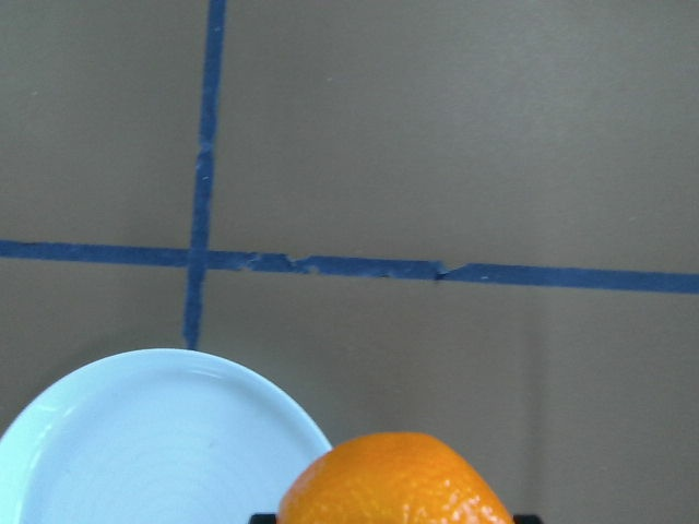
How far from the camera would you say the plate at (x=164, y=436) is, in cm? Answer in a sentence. The camera sees the plate at (x=164, y=436) at a depth of 25.4 centimeters.
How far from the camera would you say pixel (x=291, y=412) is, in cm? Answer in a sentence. The camera sees pixel (x=291, y=412) at a depth of 24.2 centimeters.
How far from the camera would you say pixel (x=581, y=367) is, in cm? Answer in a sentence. The camera sees pixel (x=581, y=367) at a depth of 24.6 centimeters.
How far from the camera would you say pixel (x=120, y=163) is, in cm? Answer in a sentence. The camera sees pixel (x=120, y=163) at a depth of 28.0 centimeters.
